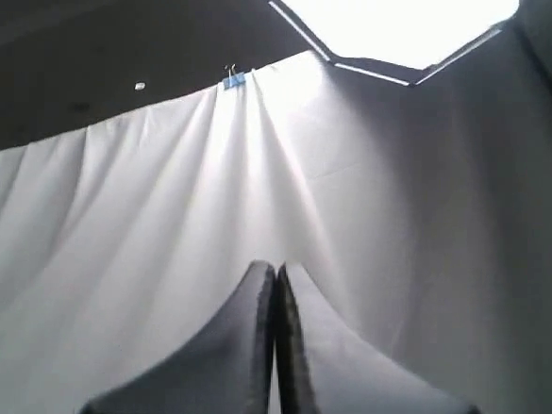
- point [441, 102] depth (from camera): 71 cm
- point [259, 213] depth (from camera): 73 cm
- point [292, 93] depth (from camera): 81 cm
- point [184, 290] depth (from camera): 70 cm
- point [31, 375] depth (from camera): 72 cm
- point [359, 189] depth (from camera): 72 cm
